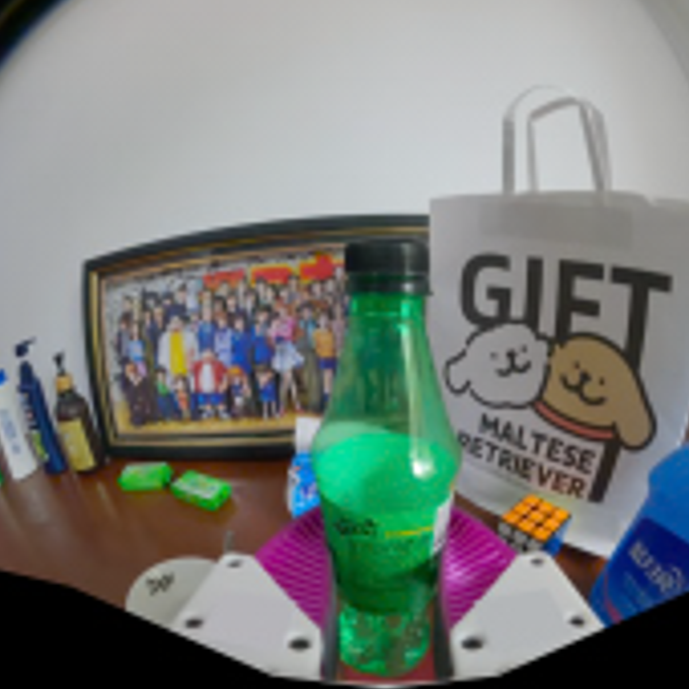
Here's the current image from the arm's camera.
A string stretched from point x=593, y=492 to point x=196, y=427 would measure 54.7 cm.
Seen from the camera, point x=220, y=322 lies at a depth of 51.8 cm.
In the comparison between point x=281, y=370 and point x=678, y=346, the closer to the camera is point x=678, y=346.
In camera coordinates, point x=593, y=492 has a depth of 25.0 cm.
Looking through the camera, point x=196, y=427 is about 52.5 cm away.
